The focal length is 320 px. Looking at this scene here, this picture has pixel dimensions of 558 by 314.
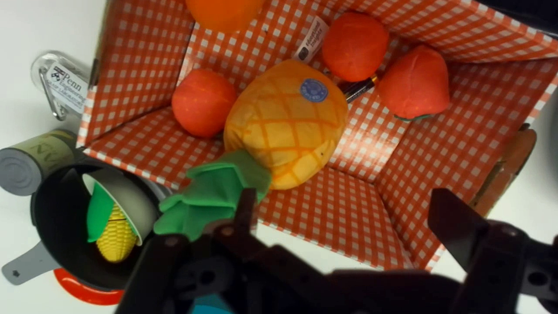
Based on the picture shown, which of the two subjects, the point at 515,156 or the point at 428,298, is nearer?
the point at 428,298

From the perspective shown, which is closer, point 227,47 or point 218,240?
point 218,240

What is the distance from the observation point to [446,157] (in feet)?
0.796

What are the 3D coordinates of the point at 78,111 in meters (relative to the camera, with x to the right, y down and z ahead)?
(-0.181, -0.042, 0.286)

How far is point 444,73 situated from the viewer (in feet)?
0.785

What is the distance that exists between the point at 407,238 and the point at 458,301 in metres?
0.187

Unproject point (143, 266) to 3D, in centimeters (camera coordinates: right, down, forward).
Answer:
(-4.1, 3.3, 9.6)

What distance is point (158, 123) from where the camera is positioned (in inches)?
10.34

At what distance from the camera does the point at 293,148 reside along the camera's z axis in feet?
0.685

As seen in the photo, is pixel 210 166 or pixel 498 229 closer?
pixel 498 229

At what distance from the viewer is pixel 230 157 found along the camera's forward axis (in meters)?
0.208

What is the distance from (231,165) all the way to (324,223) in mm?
89

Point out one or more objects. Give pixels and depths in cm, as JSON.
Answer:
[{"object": "green leaves", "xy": [209, 196], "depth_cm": 18.9}]

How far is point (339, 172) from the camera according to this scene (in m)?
0.310

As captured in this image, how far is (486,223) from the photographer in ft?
0.406

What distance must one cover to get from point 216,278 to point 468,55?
9.21 inches

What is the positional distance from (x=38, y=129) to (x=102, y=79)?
6.92 inches

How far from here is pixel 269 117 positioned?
21.1 centimetres
